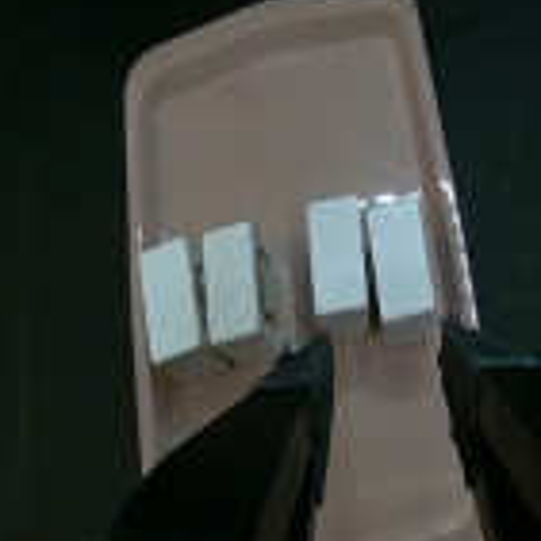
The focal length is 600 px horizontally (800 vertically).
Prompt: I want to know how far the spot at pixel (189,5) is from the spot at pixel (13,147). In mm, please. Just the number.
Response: 113

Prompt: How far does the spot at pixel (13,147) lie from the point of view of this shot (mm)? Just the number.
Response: 354

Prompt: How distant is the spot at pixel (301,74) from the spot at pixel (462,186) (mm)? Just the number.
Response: 96

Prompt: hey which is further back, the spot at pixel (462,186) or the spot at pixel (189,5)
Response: spot at pixel (189,5)

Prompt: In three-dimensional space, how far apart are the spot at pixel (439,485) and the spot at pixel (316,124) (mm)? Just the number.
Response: 144

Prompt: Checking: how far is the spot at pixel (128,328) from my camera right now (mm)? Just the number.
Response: 305

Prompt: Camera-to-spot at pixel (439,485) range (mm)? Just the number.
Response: 249

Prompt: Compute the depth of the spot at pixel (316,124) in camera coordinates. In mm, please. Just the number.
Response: 305

